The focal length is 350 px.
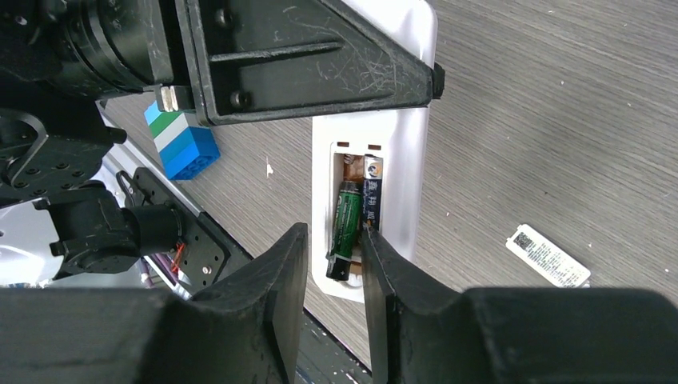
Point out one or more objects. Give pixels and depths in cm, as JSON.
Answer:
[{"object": "dark battery", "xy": [372, 192], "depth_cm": 14.3}, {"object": "remote", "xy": [406, 152], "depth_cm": 13.6}, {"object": "green battery", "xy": [346, 216], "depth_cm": 14.8}]

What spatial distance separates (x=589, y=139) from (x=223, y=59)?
0.257 metres

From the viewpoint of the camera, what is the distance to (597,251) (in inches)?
9.87

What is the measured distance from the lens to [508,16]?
269 millimetres

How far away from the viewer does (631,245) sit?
24.2 centimetres

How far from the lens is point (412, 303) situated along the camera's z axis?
6.5 centimetres

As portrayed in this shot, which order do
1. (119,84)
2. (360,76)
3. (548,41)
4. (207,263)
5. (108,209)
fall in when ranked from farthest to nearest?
(207,263)
(108,209)
(548,41)
(119,84)
(360,76)

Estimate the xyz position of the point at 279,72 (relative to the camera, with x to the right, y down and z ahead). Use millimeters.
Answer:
(-23, -46, 131)

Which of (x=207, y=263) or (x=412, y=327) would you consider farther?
(x=207, y=263)

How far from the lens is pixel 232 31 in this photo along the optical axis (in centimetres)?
13.1

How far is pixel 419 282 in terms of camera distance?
0.084m

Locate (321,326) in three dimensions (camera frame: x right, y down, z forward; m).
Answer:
(-0.020, 0.142, 0.366)

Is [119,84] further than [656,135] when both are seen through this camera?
No

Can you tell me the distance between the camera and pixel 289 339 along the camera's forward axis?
0.102 m

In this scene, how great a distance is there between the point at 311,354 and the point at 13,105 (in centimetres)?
32.4

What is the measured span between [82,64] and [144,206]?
29.3 centimetres

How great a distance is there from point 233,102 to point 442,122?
0.211 m

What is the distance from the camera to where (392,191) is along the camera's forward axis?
5.50 inches
